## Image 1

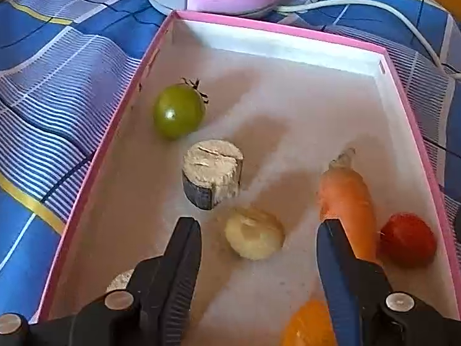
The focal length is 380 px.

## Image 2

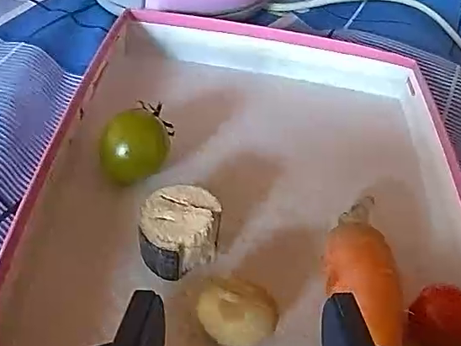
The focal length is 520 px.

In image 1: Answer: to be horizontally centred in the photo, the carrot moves left.
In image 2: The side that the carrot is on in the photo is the right.
